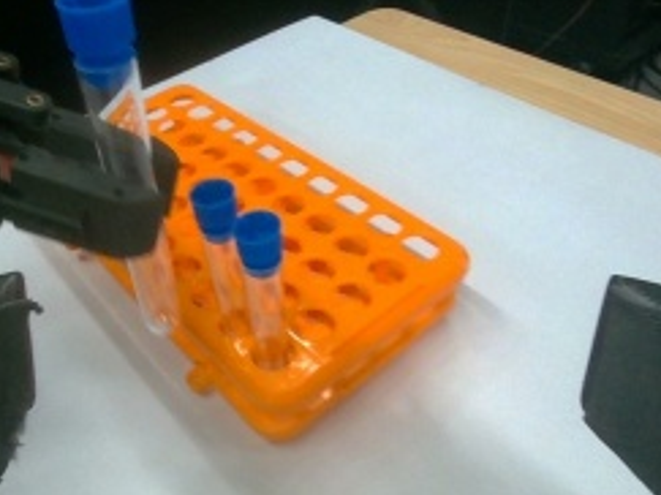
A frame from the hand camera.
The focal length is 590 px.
- Point to a tube, then give the depth in millimetres. It may not be in the frame, in which case answer unknown.
- <121, 145>, 144 millimeters
- Locate an orange rack with one point. It may not be in the frame, in which case answer unknown.
- <352, 254>
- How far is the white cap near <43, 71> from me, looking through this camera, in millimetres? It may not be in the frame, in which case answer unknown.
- unknown
